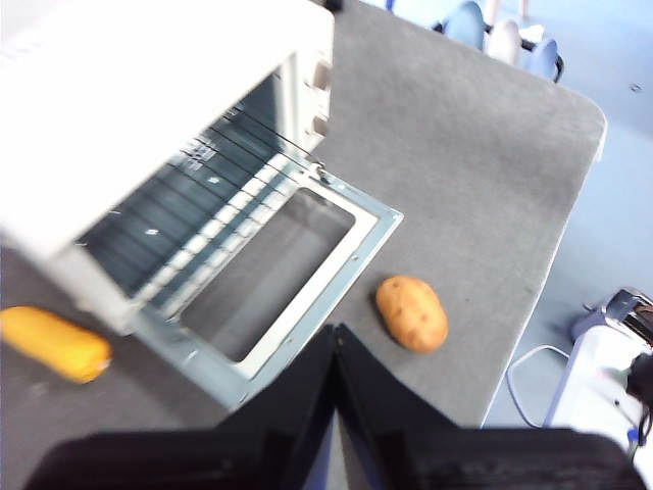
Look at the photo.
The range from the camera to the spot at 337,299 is 497 millimetres.
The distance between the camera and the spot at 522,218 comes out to 618 millimetres.
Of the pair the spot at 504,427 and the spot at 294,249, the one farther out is the spot at 294,249.
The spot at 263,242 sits 576 millimetres from the camera.
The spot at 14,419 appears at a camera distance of 467 millimetres.
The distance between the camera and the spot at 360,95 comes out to 715 millimetres.
